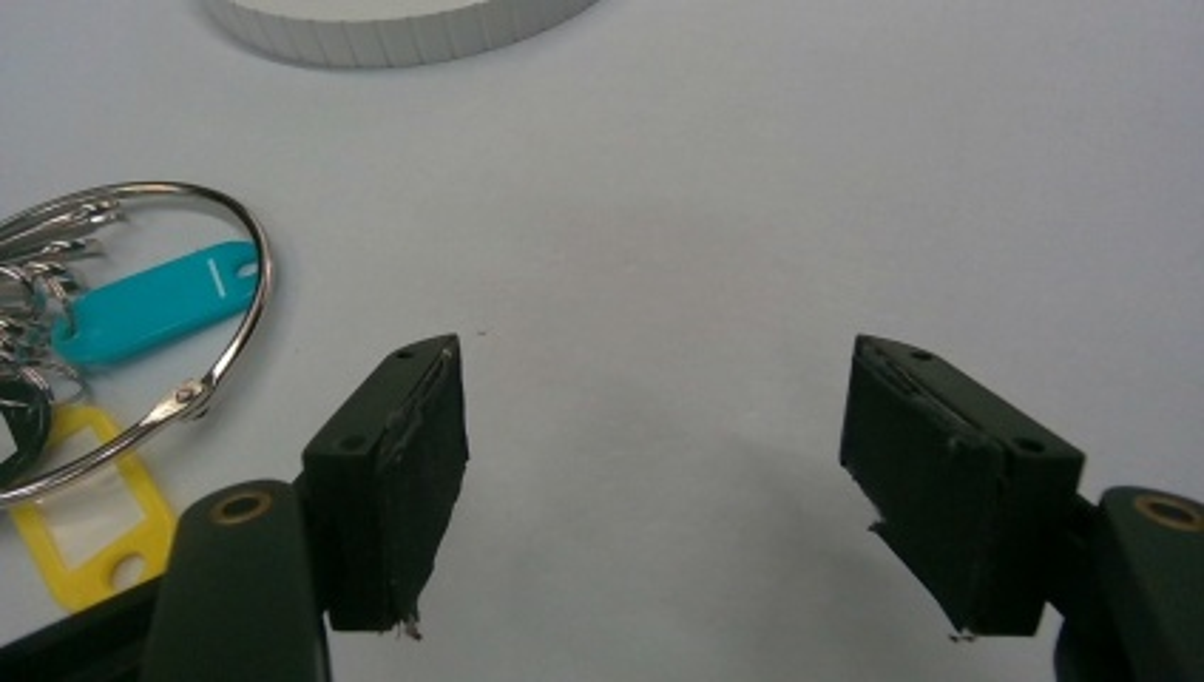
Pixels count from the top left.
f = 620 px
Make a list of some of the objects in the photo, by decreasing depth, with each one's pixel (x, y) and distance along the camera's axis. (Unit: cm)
1. metal key ring: [86, 211]; 15.9 cm
2. teal plastic key tag: [123, 319]; 14.1 cm
3. yellow plastic key tag: [140, 555]; 11.7 cm

